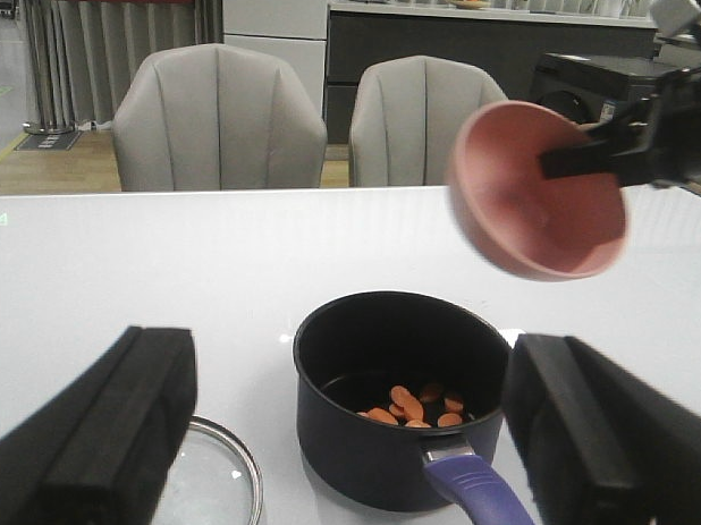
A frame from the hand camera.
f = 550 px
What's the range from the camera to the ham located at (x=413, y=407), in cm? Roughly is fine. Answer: around 48 cm
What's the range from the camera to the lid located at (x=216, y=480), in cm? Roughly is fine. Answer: around 42 cm
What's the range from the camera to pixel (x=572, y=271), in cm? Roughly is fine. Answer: around 38 cm
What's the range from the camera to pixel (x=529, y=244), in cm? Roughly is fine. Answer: around 42 cm
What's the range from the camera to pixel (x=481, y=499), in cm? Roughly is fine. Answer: around 30 cm
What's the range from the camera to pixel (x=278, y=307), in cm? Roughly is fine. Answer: around 63 cm
